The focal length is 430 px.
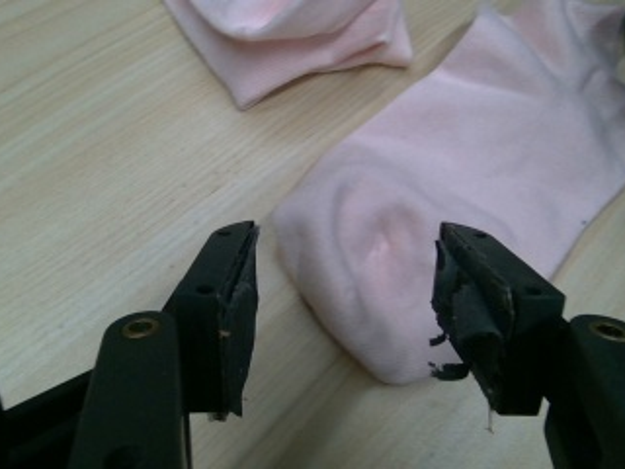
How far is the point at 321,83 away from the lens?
0.17 metres

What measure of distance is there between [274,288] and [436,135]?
0.272 ft

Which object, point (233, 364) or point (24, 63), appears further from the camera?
point (24, 63)

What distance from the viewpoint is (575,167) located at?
6.32 inches

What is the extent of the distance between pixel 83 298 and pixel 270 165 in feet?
0.24

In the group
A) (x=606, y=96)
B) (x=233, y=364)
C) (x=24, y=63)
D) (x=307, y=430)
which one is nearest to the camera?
(x=233, y=364)

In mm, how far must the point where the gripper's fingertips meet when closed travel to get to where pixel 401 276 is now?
17

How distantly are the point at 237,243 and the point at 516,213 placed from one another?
0.347 ft

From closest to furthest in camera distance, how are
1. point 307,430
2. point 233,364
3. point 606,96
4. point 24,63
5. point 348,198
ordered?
point 233,364, point 307,430, point 348,198, point 24,63, point 606,96

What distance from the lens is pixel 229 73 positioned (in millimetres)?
159

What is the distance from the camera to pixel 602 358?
0.06 m

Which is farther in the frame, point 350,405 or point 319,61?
point 319,61

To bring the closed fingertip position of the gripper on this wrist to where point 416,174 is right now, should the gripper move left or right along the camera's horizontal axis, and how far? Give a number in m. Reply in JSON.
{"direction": "right", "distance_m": 0.027}

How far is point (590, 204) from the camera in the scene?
0.16 meters

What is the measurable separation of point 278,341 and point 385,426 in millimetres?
38

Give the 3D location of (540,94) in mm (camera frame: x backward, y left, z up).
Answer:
(-168, -90, 56)

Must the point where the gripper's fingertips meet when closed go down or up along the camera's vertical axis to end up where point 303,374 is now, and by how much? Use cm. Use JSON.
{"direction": "down", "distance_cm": 3.2}

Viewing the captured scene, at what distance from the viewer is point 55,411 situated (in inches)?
2.46

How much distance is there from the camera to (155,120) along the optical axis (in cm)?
15.2

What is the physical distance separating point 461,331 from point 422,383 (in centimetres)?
4.7

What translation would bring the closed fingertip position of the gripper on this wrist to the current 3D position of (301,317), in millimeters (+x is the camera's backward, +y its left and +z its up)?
(-14, 12, -17)

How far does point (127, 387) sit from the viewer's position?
0.06 meters

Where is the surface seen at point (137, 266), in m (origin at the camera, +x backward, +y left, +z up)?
(-0.129, 0.053, -0.010)

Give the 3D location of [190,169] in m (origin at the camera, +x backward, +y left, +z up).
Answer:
(-0.145, 0.042, 0.022)

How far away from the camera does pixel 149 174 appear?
0.14m

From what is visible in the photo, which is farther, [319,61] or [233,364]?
[319,61]

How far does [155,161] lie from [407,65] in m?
0.11
